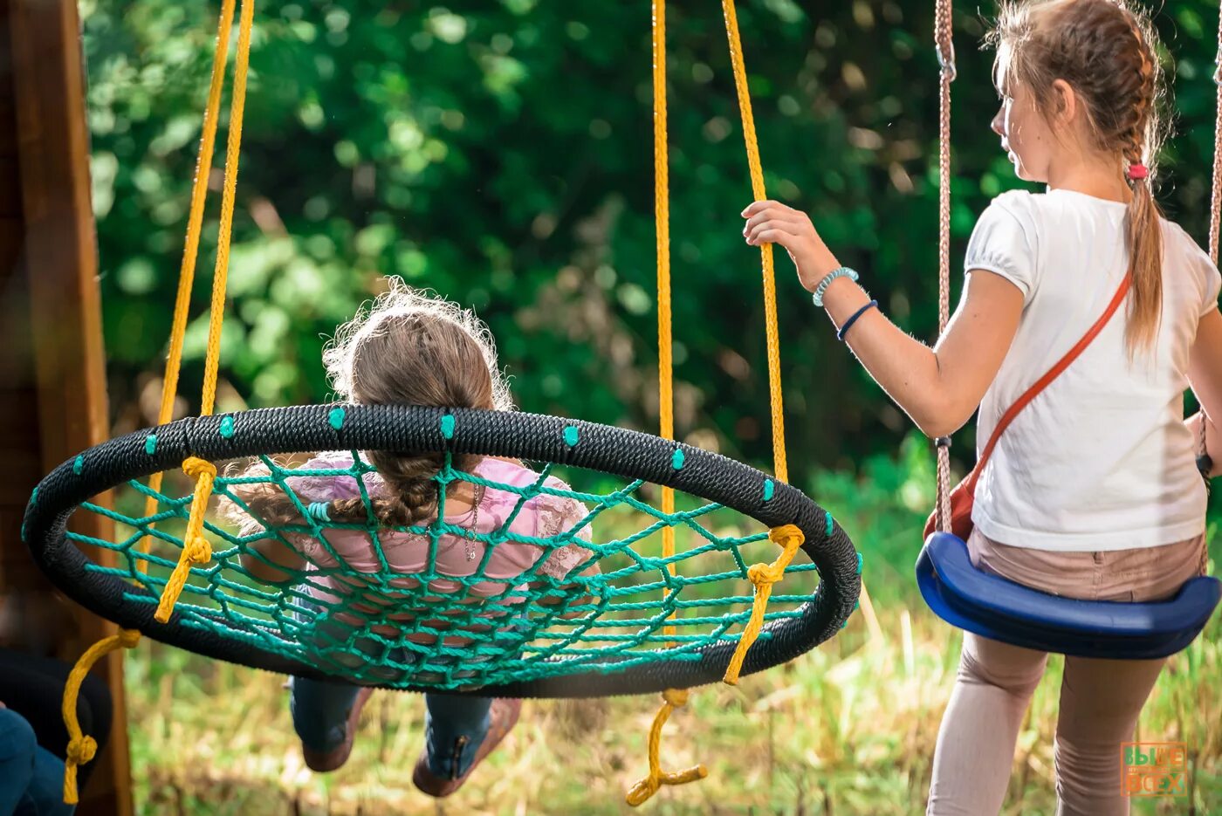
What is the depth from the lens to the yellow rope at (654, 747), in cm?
659.2
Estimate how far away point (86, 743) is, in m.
6.562
